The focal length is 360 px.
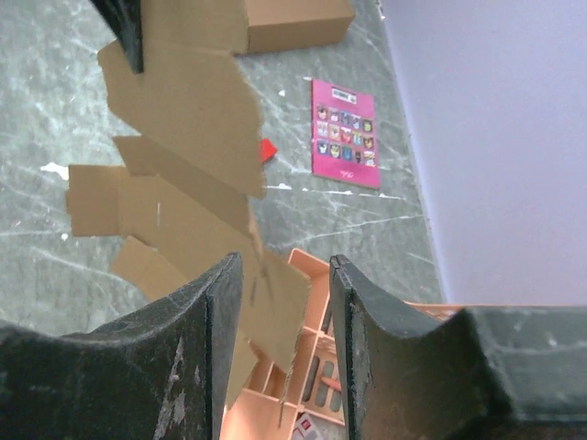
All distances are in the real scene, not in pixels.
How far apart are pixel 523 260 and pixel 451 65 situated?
1.223 feet

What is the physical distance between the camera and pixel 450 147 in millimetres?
653

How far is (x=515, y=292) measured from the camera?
53.4 centimetres

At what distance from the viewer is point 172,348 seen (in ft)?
0.234

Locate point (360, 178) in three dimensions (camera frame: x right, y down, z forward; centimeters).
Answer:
(10.6, -6.8, 63.2)

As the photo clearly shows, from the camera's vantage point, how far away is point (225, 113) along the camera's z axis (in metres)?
0.225

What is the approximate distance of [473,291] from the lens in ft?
1.962

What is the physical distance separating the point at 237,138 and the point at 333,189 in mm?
393

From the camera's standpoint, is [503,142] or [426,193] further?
[426,193]

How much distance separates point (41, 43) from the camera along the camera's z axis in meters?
0.469

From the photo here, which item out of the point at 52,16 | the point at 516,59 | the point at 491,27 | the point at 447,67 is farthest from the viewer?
the point at 447,67

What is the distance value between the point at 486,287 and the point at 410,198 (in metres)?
0.202

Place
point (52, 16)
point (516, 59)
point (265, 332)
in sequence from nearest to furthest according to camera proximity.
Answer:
point (265, 332) → point (52, 16) → point (516, 59)

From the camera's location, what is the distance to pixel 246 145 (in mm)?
215

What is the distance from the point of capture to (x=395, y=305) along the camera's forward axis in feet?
0.283

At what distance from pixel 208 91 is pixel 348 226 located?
1.307 feet

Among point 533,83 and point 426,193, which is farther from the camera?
point 426,193

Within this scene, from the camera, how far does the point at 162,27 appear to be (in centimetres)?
25.1

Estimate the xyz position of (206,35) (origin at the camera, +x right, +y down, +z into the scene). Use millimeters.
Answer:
(-56, -109, 215)

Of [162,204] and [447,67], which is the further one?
[447,67]

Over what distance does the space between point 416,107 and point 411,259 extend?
1.052 ft

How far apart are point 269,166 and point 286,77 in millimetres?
188

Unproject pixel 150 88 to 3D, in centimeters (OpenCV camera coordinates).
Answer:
(-12.4, -10.7, 29.6)
